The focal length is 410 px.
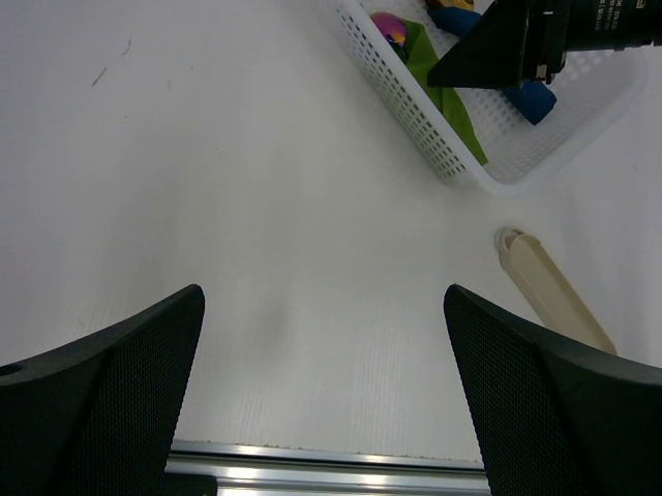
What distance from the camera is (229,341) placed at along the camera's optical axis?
1.259 ft

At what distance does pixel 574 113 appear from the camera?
1.462 ft

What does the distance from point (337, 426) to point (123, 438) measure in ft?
1.09

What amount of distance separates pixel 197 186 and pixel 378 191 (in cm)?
18.8

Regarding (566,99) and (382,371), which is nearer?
(382,371)

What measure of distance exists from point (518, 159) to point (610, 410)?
0.42 metres

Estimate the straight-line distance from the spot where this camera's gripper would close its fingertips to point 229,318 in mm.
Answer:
260

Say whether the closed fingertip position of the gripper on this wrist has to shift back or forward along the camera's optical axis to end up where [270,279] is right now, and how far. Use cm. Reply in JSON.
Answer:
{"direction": "forward", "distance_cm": 25.2}

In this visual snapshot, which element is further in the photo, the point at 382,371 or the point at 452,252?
the point at 452,252

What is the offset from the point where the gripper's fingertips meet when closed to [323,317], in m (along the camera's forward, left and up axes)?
(0.260, 0.006, -0.050)

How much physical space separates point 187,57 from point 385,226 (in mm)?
271

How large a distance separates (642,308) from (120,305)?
0.61 m

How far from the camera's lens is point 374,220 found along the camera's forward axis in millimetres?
438

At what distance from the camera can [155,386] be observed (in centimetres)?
11.1

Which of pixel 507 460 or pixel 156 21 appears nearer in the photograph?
pixel 507 460

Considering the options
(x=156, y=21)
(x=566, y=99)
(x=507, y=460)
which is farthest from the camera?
(x=566, y=99)

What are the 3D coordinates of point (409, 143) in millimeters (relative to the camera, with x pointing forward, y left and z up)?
(461, -88, 122)

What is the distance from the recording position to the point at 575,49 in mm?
300

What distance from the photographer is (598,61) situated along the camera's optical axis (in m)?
0.46

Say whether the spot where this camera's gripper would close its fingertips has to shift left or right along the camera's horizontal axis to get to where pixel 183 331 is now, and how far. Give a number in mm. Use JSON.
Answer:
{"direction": "left", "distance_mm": 45}

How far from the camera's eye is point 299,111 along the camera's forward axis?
435 millimetres

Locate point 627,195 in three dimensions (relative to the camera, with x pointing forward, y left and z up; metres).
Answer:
(0.534, -0.393, 0.072)

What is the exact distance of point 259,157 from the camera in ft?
1.37

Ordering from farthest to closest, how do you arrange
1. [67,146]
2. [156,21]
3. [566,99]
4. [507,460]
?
[566,99]
[156,21]
[67,146]
[507,460]

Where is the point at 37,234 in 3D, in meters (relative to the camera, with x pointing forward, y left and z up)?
(0.358, 0.262, 0.014)

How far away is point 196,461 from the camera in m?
0.36

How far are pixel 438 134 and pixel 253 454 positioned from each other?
34.7 cm
